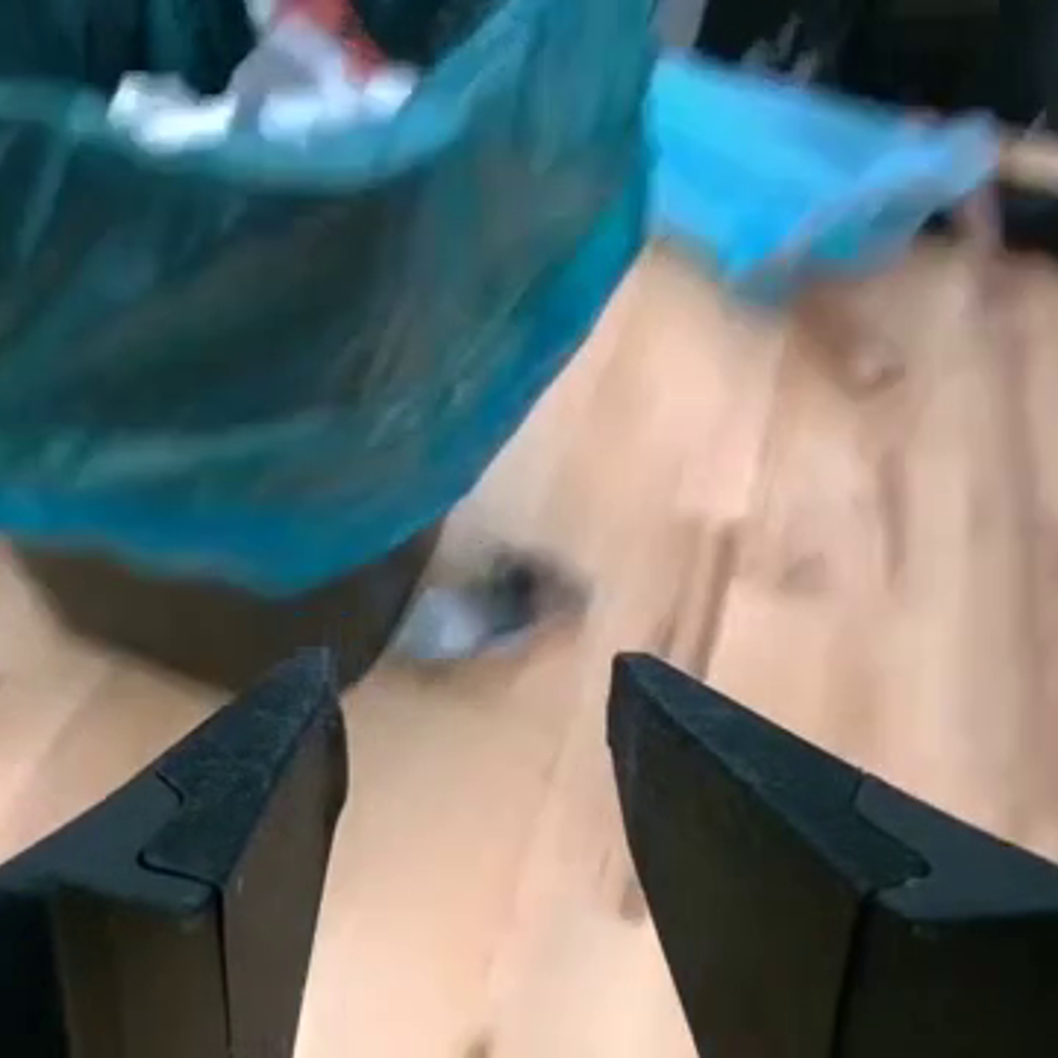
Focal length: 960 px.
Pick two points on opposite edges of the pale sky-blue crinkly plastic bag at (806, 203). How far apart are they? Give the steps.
Physical size ≈ 12.7 cm
Endpoints: (787, 295), (830, 94)
Size in the image = √((830 - 787)² + (295 - 94)²) = 206 px
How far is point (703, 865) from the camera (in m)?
0.082
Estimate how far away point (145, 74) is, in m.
0.350
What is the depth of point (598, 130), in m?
0.243
